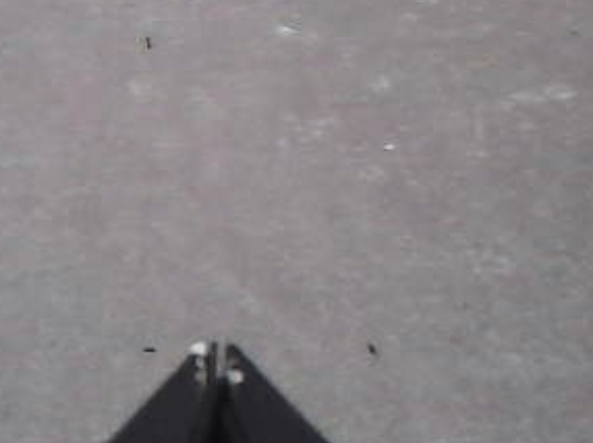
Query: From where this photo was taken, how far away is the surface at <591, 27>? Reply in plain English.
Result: The surface at <591, 27> has a depth from the camera of 54.4 cm.
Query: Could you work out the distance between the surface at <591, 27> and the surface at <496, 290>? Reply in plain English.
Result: The surface at <496, 290> lies at a distance from the surface at <591, 27> of about 25.9 cm.
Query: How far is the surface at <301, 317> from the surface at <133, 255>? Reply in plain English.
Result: The distance of the surface at <301, 317> from the surface at <133, 255> is about 7.0 cm.
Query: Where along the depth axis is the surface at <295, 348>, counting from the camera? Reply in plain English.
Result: The camera's distance to the surface at <295, 348> comes out to 31.1 cm.
